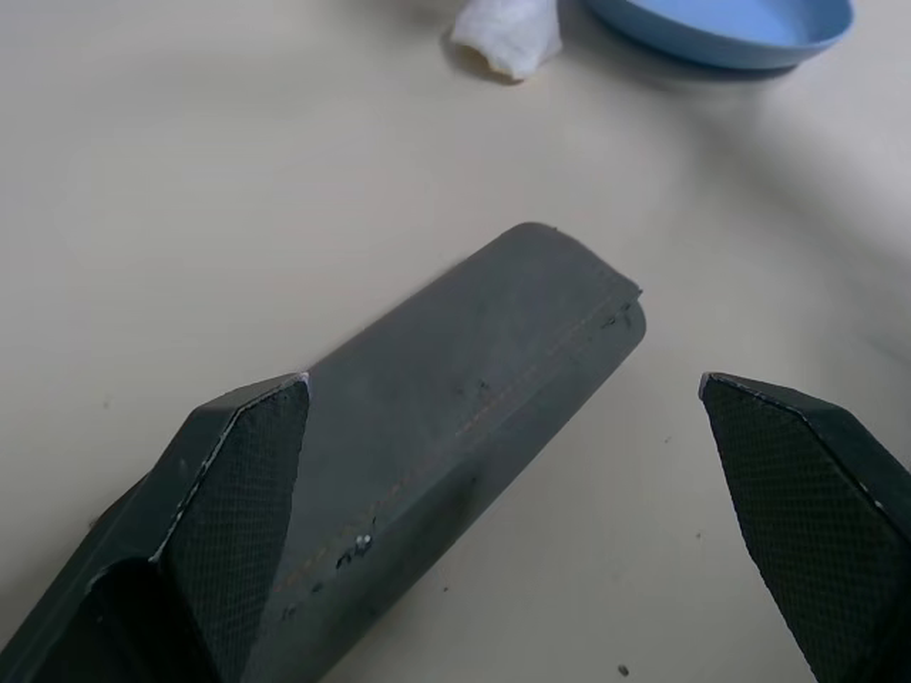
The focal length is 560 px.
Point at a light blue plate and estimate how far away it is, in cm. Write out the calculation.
Position in the image: (799, 32)
Edges: (628, 34), (843, 34)
Span in the image = 843 - 628 = 215 px
True span ≈ 11.3 cm
Depth = focal length × true span / span in the image = 560 × 11.3 / 215 = 29.4 cm
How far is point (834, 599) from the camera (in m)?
0.067
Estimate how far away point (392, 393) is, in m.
0.127
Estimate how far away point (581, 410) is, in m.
0.163
